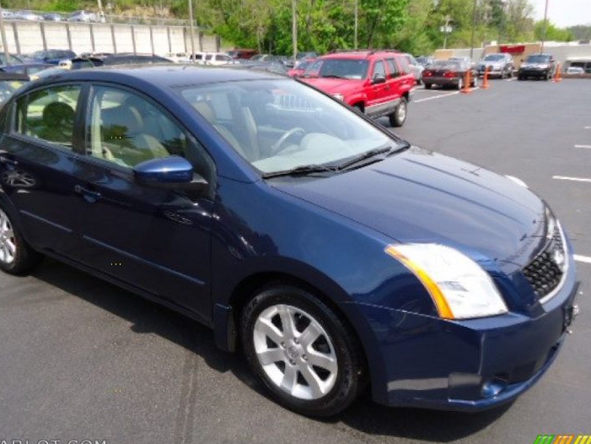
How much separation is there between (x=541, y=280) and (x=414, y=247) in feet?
2.16

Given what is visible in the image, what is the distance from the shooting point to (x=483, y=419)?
2709mm

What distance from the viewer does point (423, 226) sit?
2479 millimetres

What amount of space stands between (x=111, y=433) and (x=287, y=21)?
5209cm

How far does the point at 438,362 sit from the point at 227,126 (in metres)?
1.68

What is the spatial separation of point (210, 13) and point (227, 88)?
58.8 meters

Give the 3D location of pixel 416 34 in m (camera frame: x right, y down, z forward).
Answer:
(12.26, -18.97, 54.98)

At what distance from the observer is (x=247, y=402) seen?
283cm

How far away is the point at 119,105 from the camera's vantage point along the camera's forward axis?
330 centimetres

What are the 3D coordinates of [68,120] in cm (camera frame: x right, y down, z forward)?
(-153, -68, 359)

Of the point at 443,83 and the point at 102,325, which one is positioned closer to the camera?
the point at 102,325

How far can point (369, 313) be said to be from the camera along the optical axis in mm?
2319

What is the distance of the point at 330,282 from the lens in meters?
2.37

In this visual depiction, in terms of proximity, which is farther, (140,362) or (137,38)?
(137,38)

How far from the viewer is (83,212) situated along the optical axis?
135 inches

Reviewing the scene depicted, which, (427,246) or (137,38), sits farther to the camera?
(137,38)

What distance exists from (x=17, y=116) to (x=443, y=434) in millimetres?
3671

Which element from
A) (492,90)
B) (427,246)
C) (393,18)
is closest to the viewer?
(427,246)

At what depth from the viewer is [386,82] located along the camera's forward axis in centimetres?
1261

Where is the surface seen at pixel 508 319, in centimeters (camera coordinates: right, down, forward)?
(89, 41, 229)

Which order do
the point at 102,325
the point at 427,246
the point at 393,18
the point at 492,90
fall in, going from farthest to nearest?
1. the point at 393,18
2. the point at 492,90
3. the point at 102,325
4. the point at 427,246

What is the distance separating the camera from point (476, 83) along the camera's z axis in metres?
30.1

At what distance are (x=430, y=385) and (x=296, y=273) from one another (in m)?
0.75
